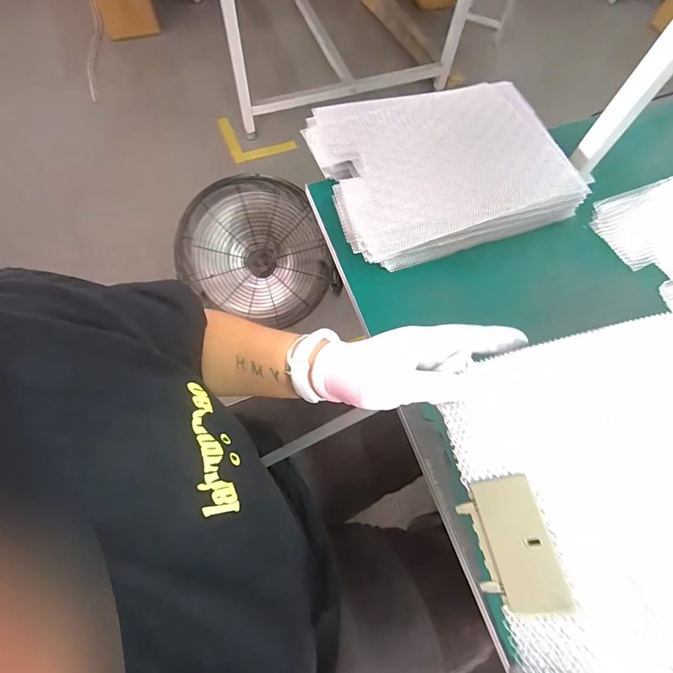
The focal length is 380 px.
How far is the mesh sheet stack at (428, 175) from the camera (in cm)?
59.4
